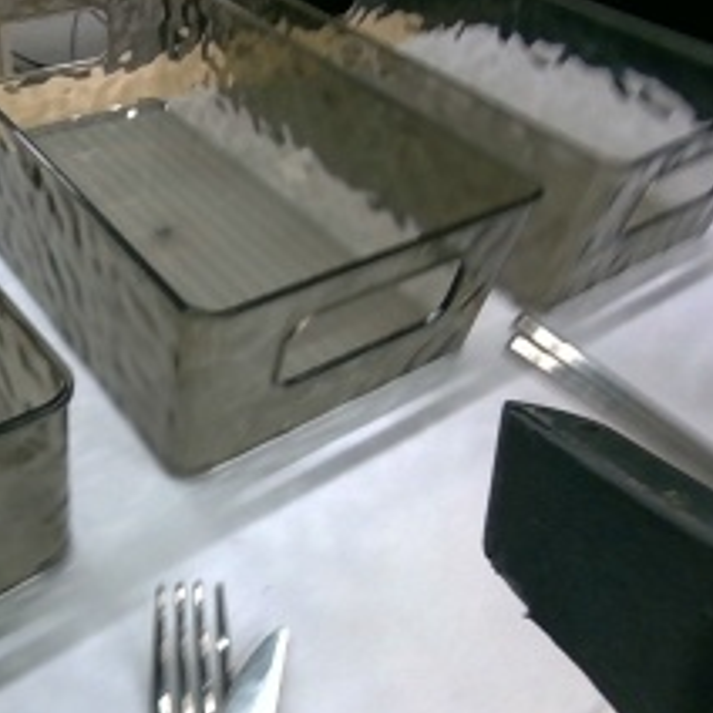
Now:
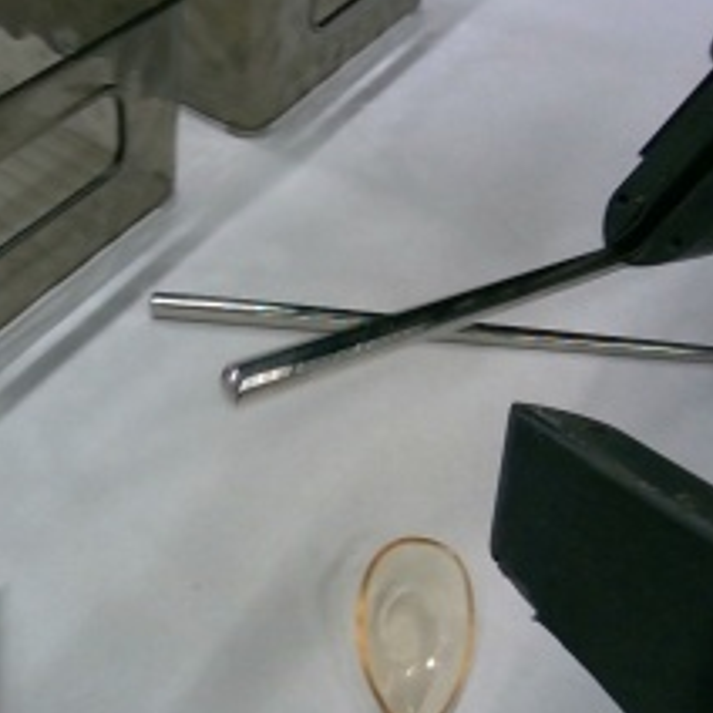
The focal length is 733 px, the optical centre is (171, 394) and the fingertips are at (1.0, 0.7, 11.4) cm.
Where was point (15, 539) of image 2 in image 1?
[301, 604]
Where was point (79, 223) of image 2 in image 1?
[390, 354]
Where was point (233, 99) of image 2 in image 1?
[529, 278]
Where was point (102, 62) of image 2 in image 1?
[466, 236]
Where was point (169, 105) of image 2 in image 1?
[491, 278]
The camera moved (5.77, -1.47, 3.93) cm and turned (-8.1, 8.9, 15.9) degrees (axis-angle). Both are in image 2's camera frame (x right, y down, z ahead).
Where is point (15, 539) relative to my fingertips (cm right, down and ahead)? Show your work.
Match in image 1: (301, 604)
Lens distortion: small
Corrected for the turn = (301, 604) rotated by (8.1, -8.9, -15.9) degrees = (221, 468)
Parallax in x = 221 - 15 = 206 px
Pixels from centre = 221 - 171 = 50 px
Depth = (focal length · move right - pixels from centre · move ahead) / parallax = (733 · 5.77 - 50 · 3.93) / 206 = (4229.41 - 196.5) / 206 = 4032.91 / 206 = 19.6 cm
Right of the camera = (x - centre x) · depth / focal length = (15 - 171) · 19.6 / 733 = -4.2 cm
Down from the camera = (y - centre y) · depth / focal length = (539 - 394) · 19.6 / 733 = 3.9 cm
Offset = (right, down, depth) - fingertips = (-4.2, 3.9, 19.6) - (1.0, 0.7, 11.4) = (-5.2, 3.2, 8.2) cm
Is that point where the fingertips would close? no
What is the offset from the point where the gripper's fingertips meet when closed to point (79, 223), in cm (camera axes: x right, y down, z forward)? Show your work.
Match in image 1: (390, 354)
Lens distortion: small
Corrected for the turn = (390, 354) rotated by (8.1, -8.9, -15.9) degrees = (242, 210)
Parallax in x = 242 - 79 = 163 px
Pixels from centre = 242 - 171 = 71 px
Depth = (focal length · move right - pixels from centre · move ahead) / parallax = (733 · 5.77 - 71 · 3.93) / 163 = (4229.41 - 279.03) / 163 = 3950.38 / 163 = 24.2 cm
Right of the camera = (x - centre x) · depth / focal length = (79 - 171) · 24.2 / 733 = -3.0 cm
Down from the camera = (y - centre y) · depth / focal length = (223 - 394) · 24.2 / 733 = -5.6 cm
Offset = (right, down, depth) - fingertips = (-3.0, -5.6, 24.2) - (1.0, 0.7, 11.4) = (-4.0, -6.3, 12.8) cm
Is that point where the fingertips would close? no
